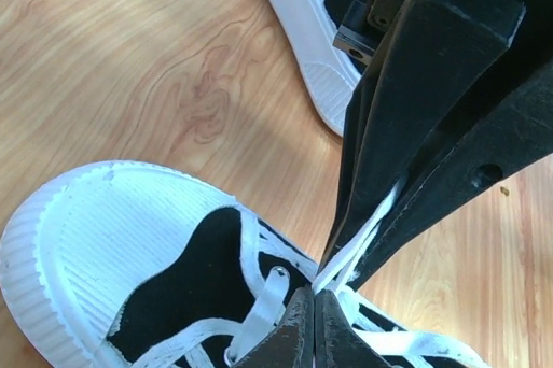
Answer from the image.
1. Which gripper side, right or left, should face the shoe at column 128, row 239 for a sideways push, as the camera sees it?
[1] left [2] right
[1]
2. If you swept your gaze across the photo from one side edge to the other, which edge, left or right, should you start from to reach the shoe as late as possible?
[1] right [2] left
[1]
